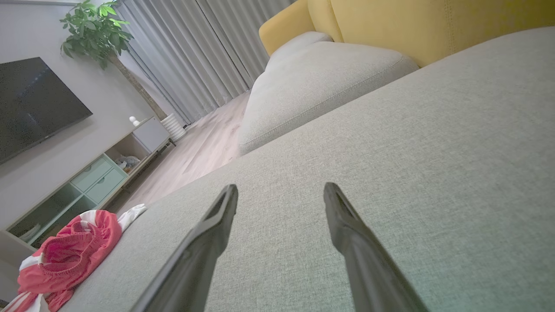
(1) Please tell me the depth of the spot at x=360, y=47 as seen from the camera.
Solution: about 74.3 cm
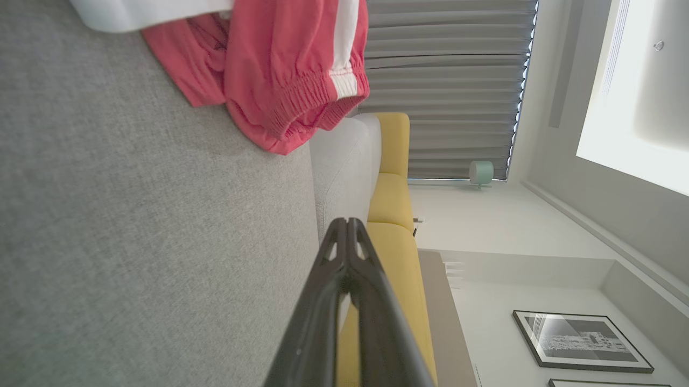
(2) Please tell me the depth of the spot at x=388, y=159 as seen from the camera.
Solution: about 289.0 cm
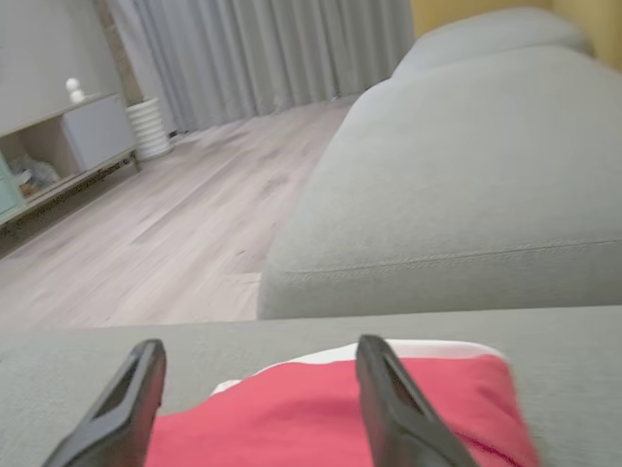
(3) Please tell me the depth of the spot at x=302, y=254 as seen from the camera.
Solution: about 56.1 cm
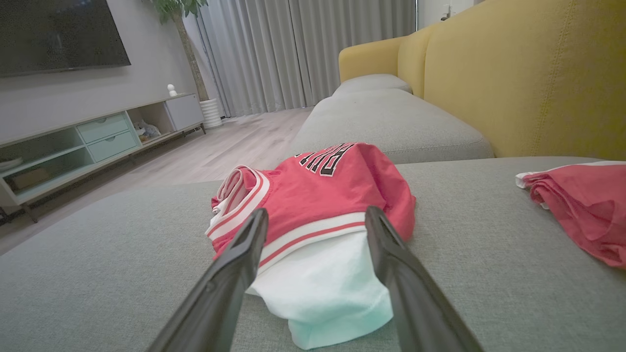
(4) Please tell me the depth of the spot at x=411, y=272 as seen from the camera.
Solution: about 7.2 cm
